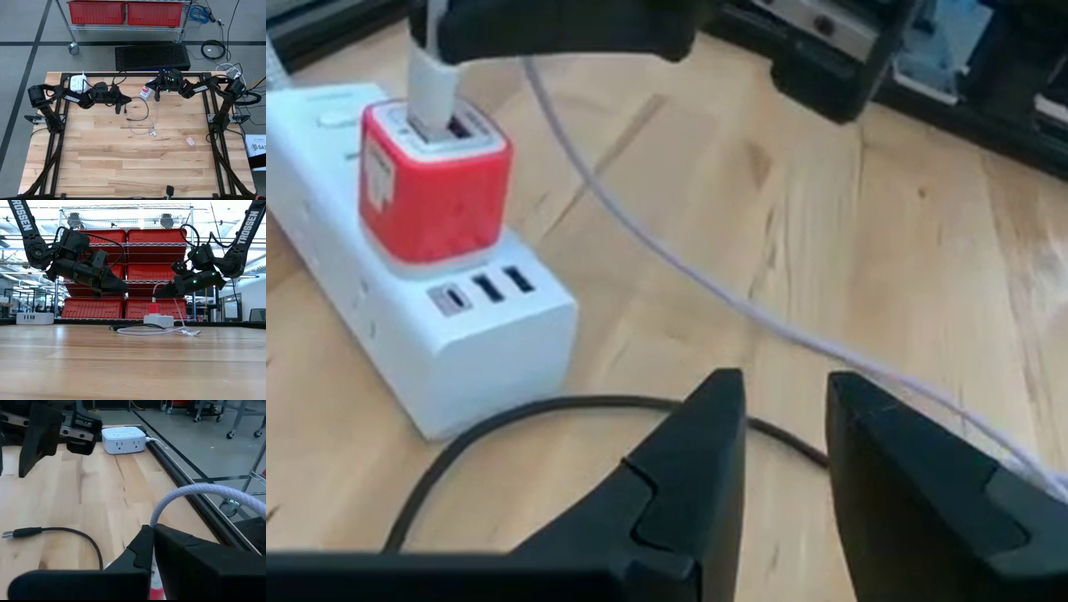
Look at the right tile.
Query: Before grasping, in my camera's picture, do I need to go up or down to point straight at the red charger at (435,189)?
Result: Up.
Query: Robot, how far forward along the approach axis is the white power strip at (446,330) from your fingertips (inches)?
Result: 3.2 inches.
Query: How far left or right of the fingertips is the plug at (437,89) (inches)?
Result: Left: 3.3 inches.
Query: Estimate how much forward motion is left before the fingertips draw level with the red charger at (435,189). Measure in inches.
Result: 3.5 inches.
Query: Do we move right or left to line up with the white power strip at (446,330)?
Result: Left.
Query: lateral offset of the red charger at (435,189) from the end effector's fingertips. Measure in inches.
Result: Left: 3.4 inches.
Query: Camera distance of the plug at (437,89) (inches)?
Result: 7.3 inches.
